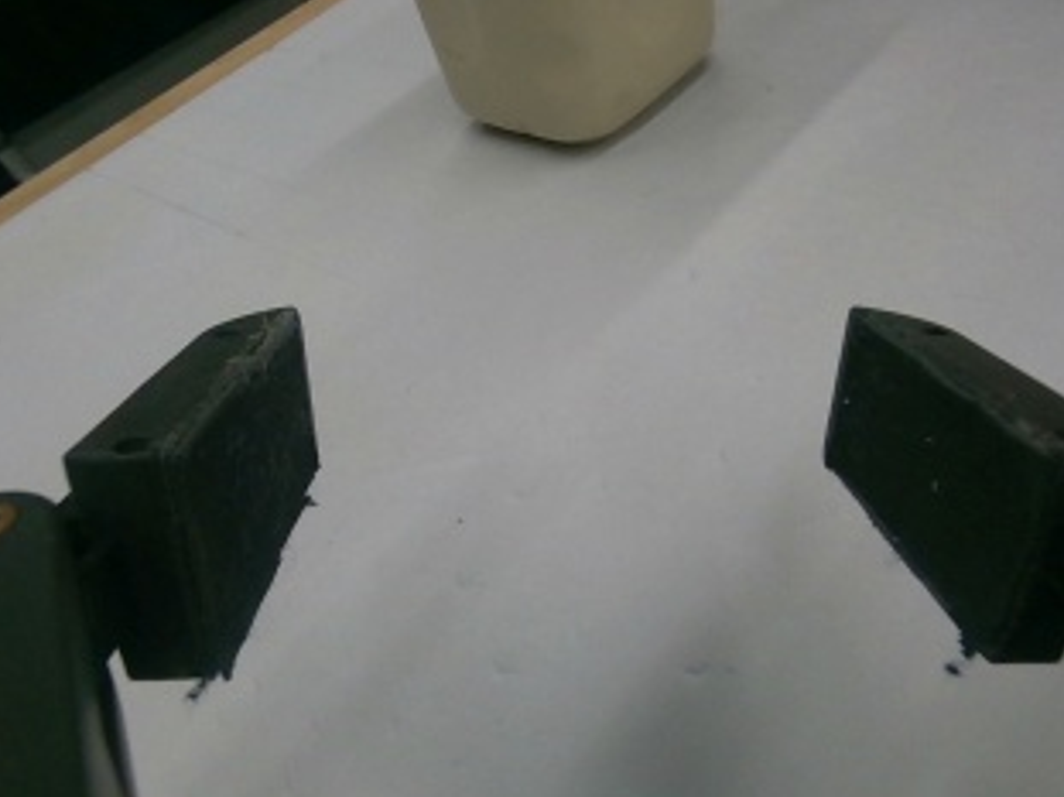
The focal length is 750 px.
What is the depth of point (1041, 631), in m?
0.08
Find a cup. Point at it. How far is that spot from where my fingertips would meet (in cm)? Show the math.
Where the fingertips would meet: at (567, 373), depth ≈ 10.8 cm
Cup: at (573, 59), depth ≈ 22.6 cm
Forward = object depth - fingertip depth = 22.6 - 10.8 = 11.8 cm
Right of the fingertips ≈ 0.7 cm
Down from the fingertips ≈ -10.1 cm
Distance = sqrt(forward^2 + right^2 + down^2) = sqrt(11.8^2 + 0.7^2 + (-10.1)^2) = 15.5 cm
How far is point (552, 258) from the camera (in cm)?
22.1
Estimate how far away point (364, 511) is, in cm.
17.6
